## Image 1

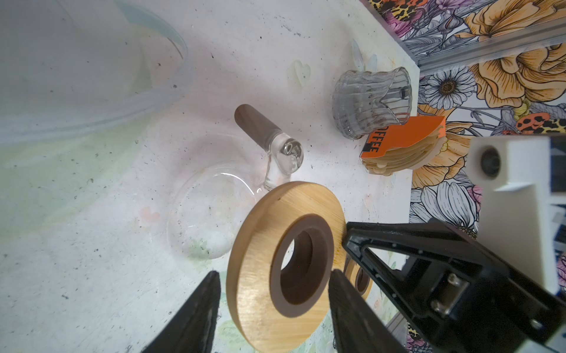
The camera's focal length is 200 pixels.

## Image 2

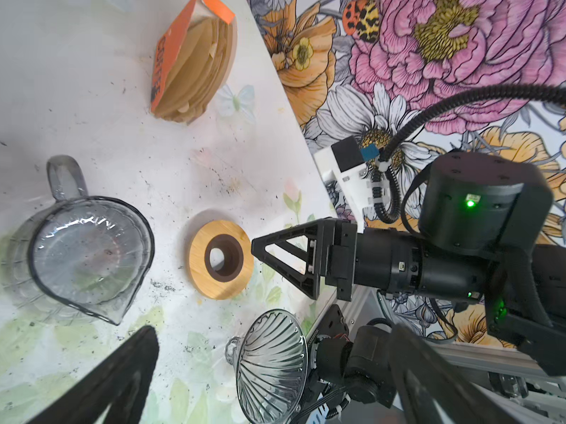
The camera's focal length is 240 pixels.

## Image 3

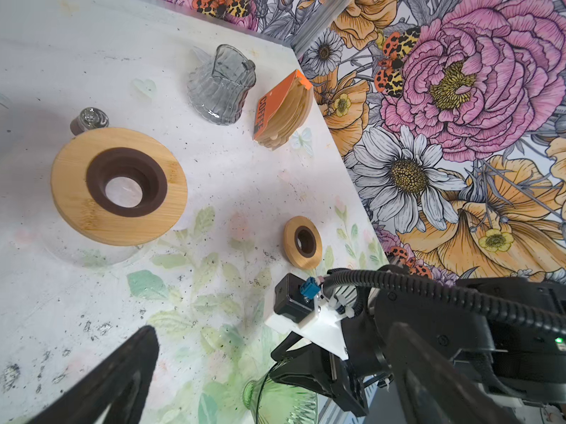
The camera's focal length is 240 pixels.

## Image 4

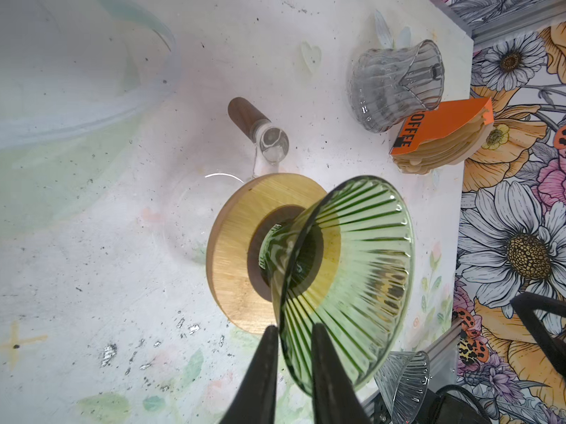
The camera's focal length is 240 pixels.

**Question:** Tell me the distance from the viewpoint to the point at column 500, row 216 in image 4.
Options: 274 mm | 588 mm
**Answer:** 588 mm

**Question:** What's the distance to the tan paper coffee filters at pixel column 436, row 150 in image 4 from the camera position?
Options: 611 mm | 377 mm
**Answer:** 377 mm

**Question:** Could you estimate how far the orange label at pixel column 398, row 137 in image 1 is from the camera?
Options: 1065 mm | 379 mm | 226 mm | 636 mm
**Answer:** 379 mm

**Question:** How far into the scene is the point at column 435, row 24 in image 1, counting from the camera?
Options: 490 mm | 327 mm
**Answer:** 490 mm

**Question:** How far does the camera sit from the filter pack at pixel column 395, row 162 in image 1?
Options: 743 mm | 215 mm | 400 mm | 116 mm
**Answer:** 400 mm

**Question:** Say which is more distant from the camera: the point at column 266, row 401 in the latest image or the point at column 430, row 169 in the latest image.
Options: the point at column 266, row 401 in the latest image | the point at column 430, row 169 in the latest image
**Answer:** the point at column 430, row 169 in the latest image

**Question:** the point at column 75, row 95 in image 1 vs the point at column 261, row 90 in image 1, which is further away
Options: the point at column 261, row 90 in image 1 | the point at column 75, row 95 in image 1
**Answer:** the point at column 261, row 90 in image 1

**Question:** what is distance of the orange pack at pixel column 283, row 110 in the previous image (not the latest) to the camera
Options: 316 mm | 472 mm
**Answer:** 472 mm

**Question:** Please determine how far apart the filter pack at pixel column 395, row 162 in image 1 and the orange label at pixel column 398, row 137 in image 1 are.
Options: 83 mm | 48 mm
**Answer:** 48 mm

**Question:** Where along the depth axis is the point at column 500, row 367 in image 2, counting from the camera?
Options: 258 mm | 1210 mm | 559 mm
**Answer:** 559 mm

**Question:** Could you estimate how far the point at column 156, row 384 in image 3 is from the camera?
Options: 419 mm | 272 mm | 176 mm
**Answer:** 272 mm

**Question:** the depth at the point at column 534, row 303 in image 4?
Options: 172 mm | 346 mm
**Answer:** 172 mm

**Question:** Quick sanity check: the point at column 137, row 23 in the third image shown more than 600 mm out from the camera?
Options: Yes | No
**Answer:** No

